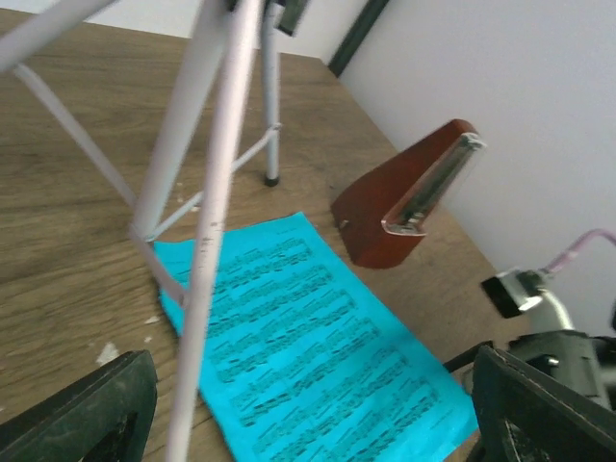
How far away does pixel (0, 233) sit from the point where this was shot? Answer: 29.6 cm
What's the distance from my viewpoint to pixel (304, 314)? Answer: 38.7 cm
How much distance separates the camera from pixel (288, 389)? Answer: 33.6 cm
